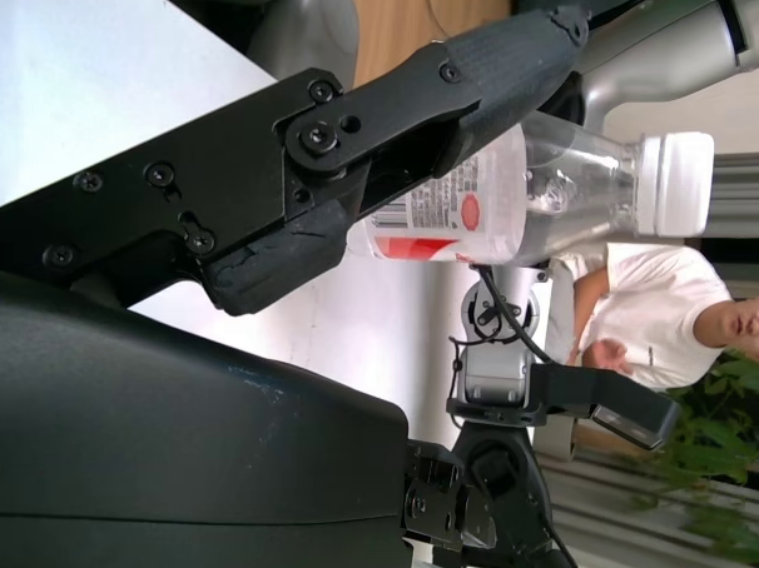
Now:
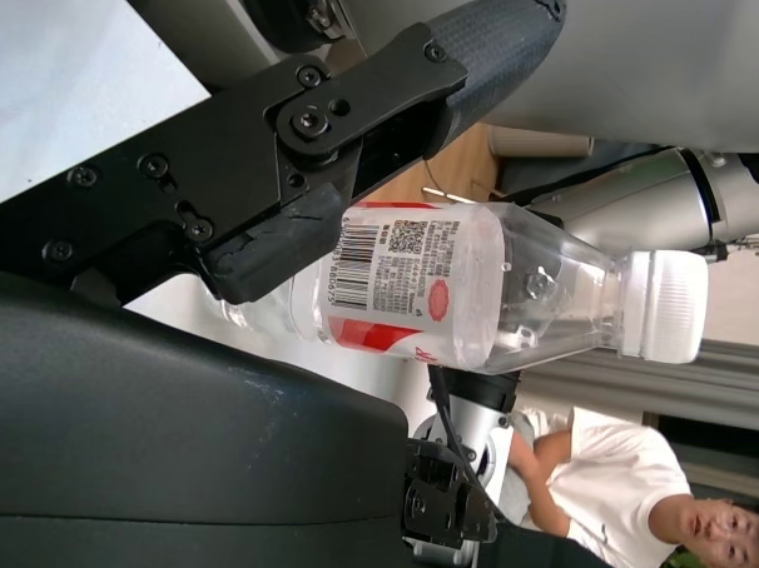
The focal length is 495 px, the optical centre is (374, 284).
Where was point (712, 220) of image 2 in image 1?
[738, 50]
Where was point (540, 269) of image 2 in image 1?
[559, 173]
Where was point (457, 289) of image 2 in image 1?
[486, 201]
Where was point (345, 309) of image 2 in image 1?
[389, 229]
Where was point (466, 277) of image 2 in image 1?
[492, 189]
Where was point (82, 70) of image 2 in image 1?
[104, 55]
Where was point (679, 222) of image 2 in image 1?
[703, 57]
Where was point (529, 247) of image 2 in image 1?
[548, 149]
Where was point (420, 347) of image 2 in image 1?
[458, 252]
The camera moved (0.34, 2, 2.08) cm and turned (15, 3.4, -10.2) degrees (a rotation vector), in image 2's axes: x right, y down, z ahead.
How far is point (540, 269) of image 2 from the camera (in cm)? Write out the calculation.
Same point in image 1: (559, 173)
Lens distortion: small
With the camera's turn undone = (559, 173) rotated by (-15, -3.4, 10.2) degrees = (528, 335)
Parallax in y = 335 − 269 = 66 px
Pixels from centre = 335 − 284 = 51 px
Depth = (focal length × move down − pixels from centre × move ahead) / parallax = (495 × 2 − 51 × 2.08) / 66 = (990 − 106.08) / 66 = 883.92 / 66 = 13.4 cm
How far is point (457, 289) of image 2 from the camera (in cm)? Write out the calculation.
Same point in image 1: (486, 201)
Lens distortion: small
With the camera's turn undone = (486, 201) rotated by (-15, -3.4, 10.2) degrees = (456, 349)
Parallax in y = 349 − 289 = 60 px
Pixels from centre = 349 − 284 = 65 px
Depth = (focal length × move down − pixels from centre × move ahead) / parallax = (495 × 2 − 65 × 2.08) / 60 = (990 − 135.2) / 60 = 854.8 / 60 = 14.2 cm
